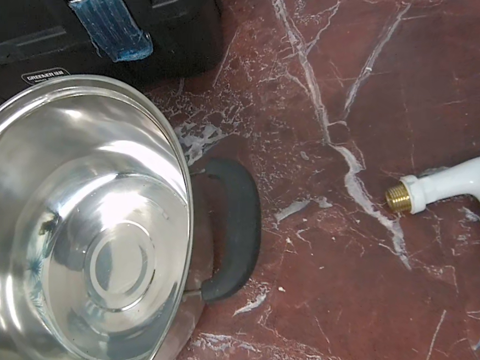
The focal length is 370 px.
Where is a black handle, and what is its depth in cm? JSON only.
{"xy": [225, 170], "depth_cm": 23.3}
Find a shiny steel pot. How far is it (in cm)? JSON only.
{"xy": [64, 284], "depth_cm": 40.1}
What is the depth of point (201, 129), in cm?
39.4
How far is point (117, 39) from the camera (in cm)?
34.0
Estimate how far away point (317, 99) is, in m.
0.355
